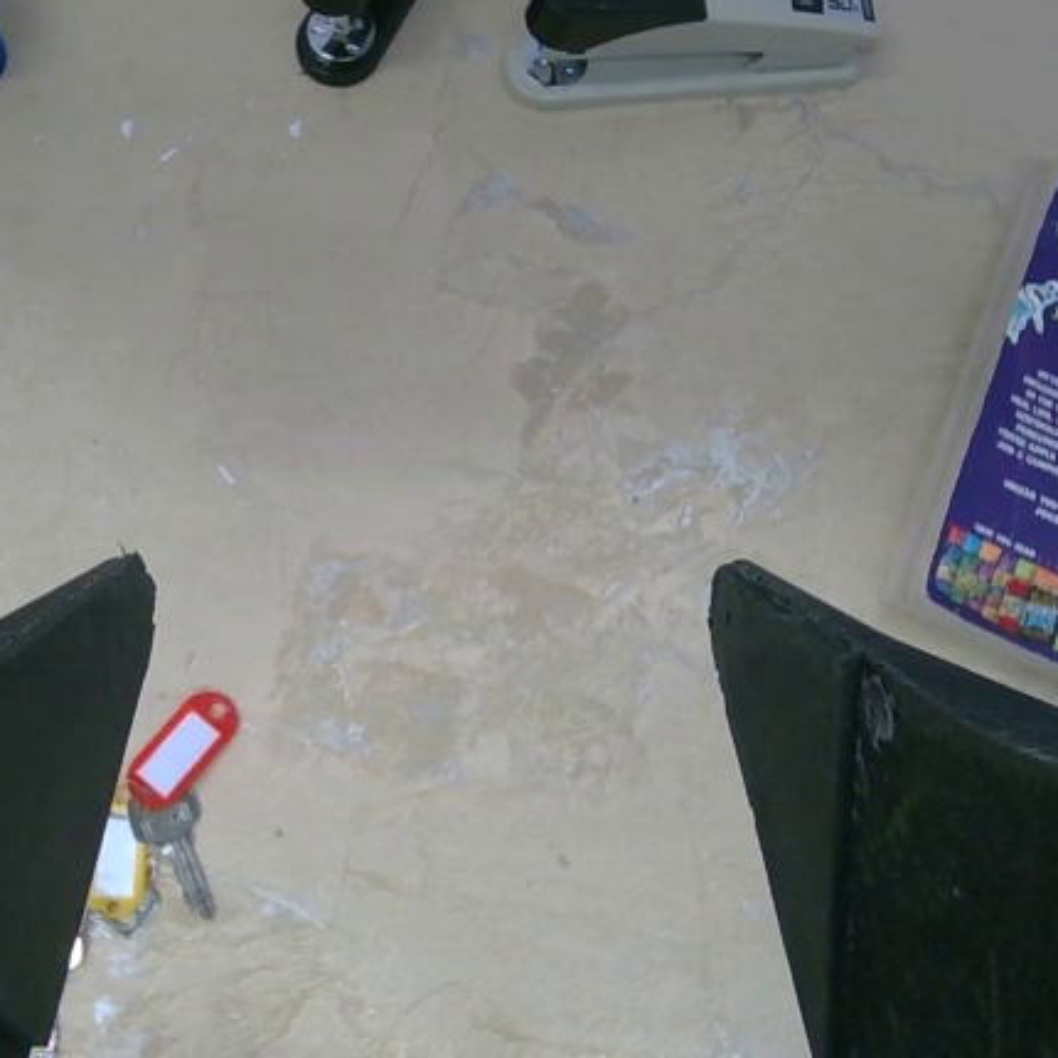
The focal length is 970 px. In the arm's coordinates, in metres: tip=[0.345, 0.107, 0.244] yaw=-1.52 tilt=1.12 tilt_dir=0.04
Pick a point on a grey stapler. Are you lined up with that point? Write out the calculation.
Grey stapler: at (623, 25)
Spot straight below the gripper: (411, 654)
Gap right in the image ≈ 0.081 m
Gap up in the image ≈ 0.236 m
Image right, in the arm's axes = (cos(yaw), sin(yaw)) = (cos(-1.52), sin(-1.52)) = (0.051, -0.999)
Image up, in the arm's axes = (-sin(yaw), cos(yaw)) = (0.999, 0.051)
Move = gap right · image right + gap up · image up = 0.081 · (0.051, -0.999) + 0.236 · (0.999, 0.051) = (0.240, -0.069) m
Target = tip + move = (0.345, 0.107) + (0.240, -0.069) = (0.585, 0.038) m
Length of the move = √(0.240² + (-0.069)²) = 0.250 m
Lined up (within 0.02 m)? 0.250 ≥ 0.02, so no
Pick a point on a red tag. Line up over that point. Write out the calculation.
Red tag: at (202, 727)
Spot straight below the gripper: (411, 654)
Gap right in the image ≈ -0.078 m
Gap up in the image ≈ -0.027 m
Image right, in the arm's axes = (cos(yaw), sin(yaw)) = (cos(-1.52), sin(-1.52)) = (0.051, -0.999)
Image up, in the arm's axes = (-sin(yaw), cos(yaw)) = (0.999, 0.051)
Move = gap right · image right + gap up · image up = -0.078 · (0.051, -0.999) + (-0.027) · (0.999, 0.051) = (-0.031, 0.077) m
Target = tip + move = (0.345, 0.107) + (-0.031, 0.077) = (0.314, 0.184) m
Length of the move = √((-0.031)² + 0.077²) = 0.083 m
Lined up already (within 0.02 m)? 0.083 ≥ 0.02, so no
